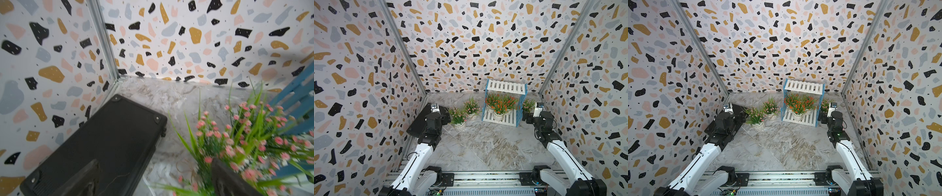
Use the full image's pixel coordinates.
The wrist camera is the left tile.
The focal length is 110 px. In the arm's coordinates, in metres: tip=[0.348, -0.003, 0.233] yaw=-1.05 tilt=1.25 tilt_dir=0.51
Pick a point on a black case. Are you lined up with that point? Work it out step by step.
Black case: pixel (105, 144)
Spot straight below the gripper: (153, 193)
Gap right in the image ≈ -0.121 m
Gap up in the image ≈ 0.089 m
Image right, in the arm's axes = (cos(yaw), sin(yaw)) = (cos(-1.05), sin(-1.05)) = (0.498, -0.867)
Image up, in the arm's axes = (-sin(yaw), cos(yaw)) = (0.867, 0.498)
Move = gap right × image right + gap up × image up = -0.121 × (0.498, -0.867) + 0.089 × (0.867, 0.498) = (0.017, 0.149) m
Target = tip + move = (0.348, -0.003) + (0.017, 0.149) = (0.365, 0.146) m
Distance to move = √(0.017² + 0.149²) = 0.150 m
Lined up (within 0.02 m)? 0.150 ≥ 0.02, so no
